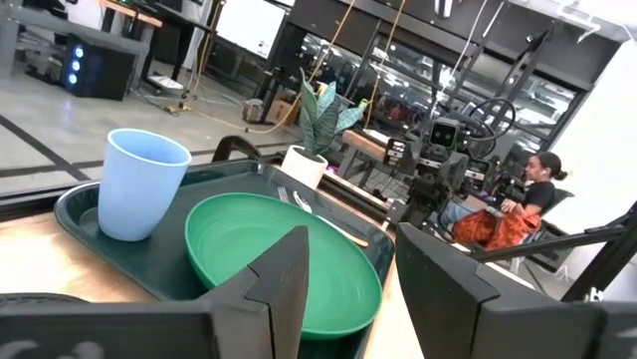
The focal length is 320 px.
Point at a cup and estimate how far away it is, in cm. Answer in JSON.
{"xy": [135, 168], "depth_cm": 29.8}
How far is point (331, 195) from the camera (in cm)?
81.4
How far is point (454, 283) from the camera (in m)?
0.067
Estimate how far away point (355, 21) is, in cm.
420.1
